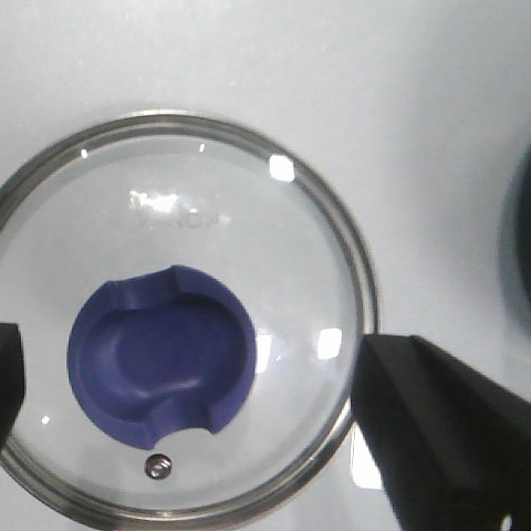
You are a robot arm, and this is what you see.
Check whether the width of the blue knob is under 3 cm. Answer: no
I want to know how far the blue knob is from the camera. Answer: 17.7 cm.
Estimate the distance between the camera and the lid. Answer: Depth: 22.5 cm.
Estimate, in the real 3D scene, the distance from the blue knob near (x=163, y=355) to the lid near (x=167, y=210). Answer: approx 6.9 cm
